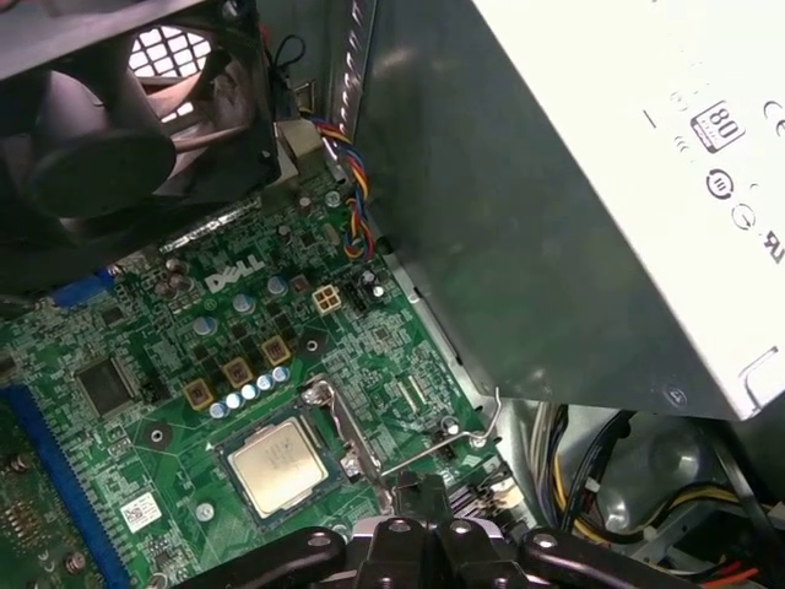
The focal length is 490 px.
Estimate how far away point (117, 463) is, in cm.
20.0
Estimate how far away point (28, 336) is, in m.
0.203
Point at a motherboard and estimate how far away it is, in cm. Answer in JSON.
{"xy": [227, 401], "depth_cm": 20.3}
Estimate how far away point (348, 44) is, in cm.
16.1
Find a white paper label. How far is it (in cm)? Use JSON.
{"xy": [140, 512], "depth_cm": 19.9}
